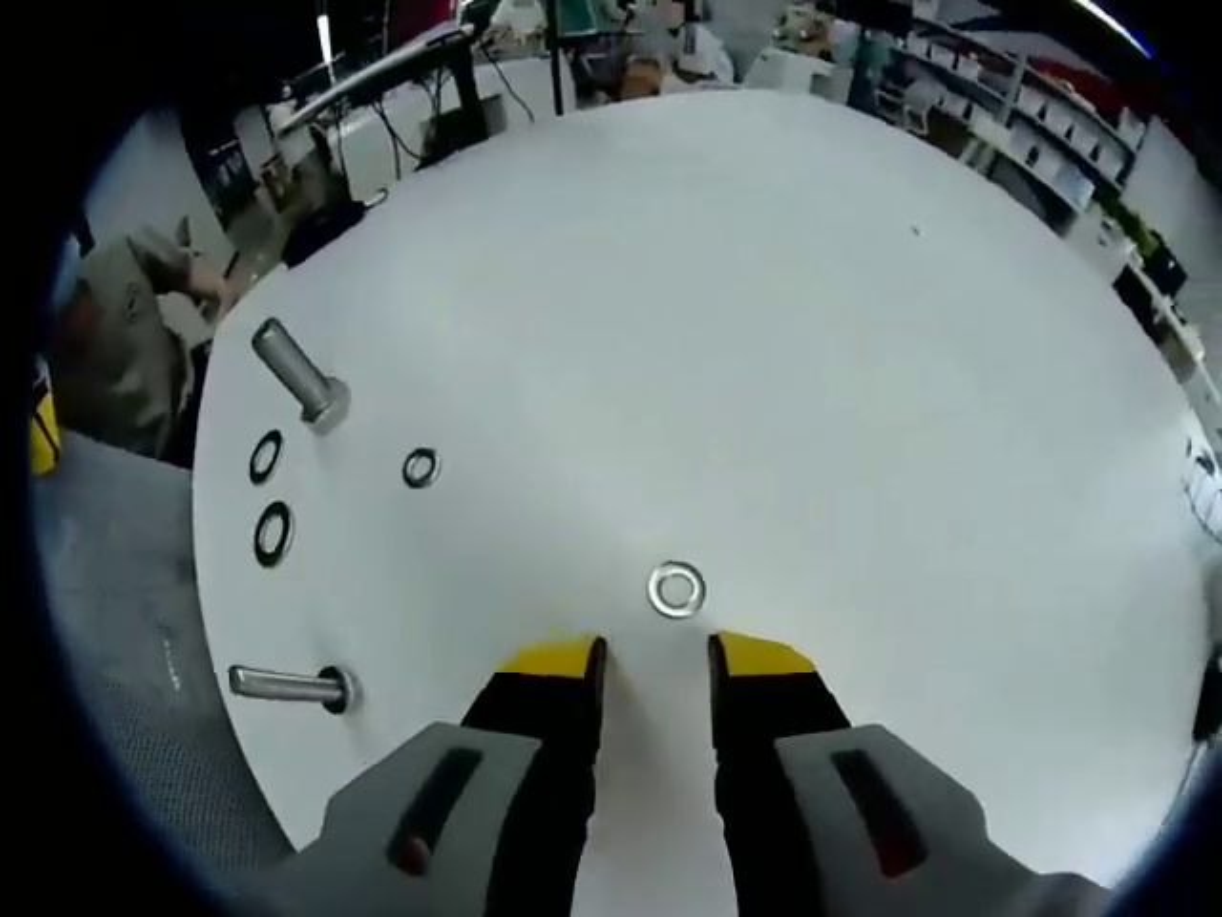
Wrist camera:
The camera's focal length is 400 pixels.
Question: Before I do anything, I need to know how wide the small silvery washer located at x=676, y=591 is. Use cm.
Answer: About 2 cm

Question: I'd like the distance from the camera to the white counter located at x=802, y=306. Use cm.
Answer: About 21 cm

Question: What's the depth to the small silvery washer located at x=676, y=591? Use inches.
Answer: About 5 in

